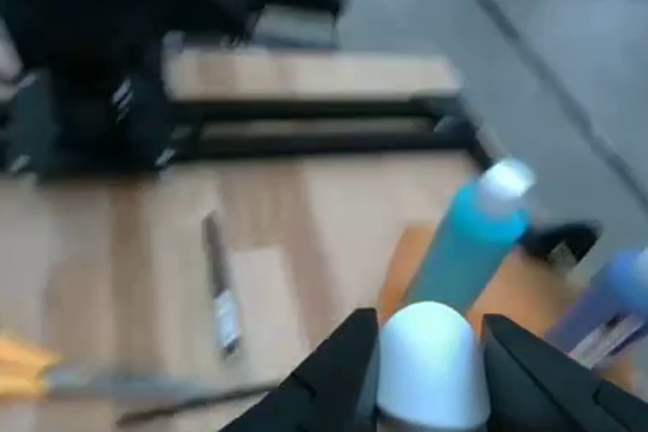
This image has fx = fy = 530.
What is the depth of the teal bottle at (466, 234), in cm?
33.4
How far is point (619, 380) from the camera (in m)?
0.372
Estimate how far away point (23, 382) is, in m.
0.333
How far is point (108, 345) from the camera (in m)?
0.365
